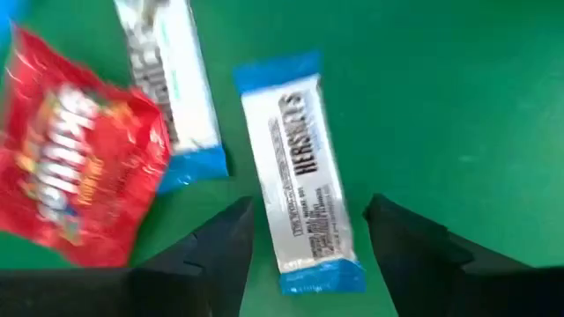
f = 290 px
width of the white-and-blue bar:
0.03m
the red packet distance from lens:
0.11m
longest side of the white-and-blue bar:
0.10m
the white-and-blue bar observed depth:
0.12m
